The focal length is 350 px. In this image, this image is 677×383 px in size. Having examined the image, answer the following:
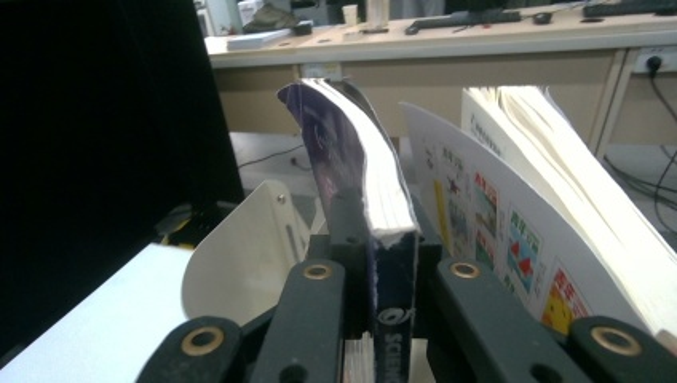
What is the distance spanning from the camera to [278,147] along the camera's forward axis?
245.7 cm

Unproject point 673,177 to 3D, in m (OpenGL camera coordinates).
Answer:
(1.539, 0.064, -1.587)

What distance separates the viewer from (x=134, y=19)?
1194 mm

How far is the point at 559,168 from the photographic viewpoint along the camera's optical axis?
0.133 meters

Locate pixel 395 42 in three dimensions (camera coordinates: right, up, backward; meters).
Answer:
(0.223, 0.585, -1.353)

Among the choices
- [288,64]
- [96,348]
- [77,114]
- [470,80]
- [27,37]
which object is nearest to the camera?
[96,348]

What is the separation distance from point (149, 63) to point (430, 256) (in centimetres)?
147.6

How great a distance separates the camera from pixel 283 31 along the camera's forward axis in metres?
1.692

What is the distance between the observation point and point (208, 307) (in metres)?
0.281

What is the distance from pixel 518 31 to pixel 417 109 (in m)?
1.301

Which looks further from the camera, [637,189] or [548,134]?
[637,189]

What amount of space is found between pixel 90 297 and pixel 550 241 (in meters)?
0.571

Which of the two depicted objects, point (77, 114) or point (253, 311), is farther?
point (77, 114)

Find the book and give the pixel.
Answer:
(352, 168)

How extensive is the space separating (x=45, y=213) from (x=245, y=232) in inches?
45.62

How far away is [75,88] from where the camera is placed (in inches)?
45.37

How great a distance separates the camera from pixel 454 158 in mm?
188

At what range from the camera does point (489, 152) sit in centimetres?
14.9
